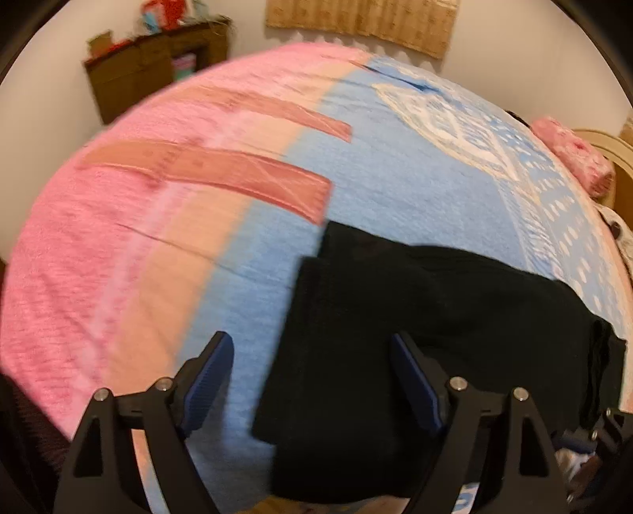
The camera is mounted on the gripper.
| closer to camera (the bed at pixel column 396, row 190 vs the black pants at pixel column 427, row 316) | The black pants. |
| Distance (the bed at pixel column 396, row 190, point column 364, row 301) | 10.9 cm. |
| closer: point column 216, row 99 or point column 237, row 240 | Point column 237, row 240. |
